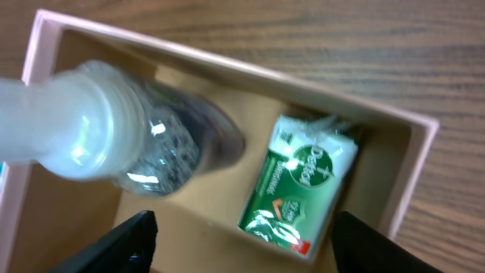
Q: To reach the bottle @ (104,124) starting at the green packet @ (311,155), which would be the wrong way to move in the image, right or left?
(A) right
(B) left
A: (A)
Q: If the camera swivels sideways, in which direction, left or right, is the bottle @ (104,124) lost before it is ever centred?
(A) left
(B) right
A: (B)
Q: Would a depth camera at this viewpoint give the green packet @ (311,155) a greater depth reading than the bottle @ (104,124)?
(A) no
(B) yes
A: (B)
